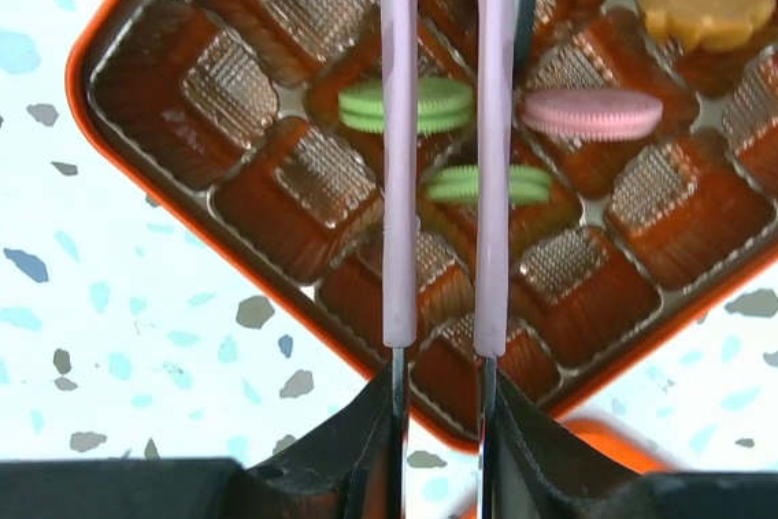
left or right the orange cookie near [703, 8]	Right.
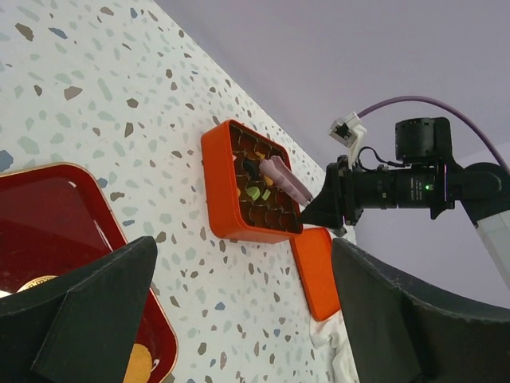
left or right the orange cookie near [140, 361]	Left.
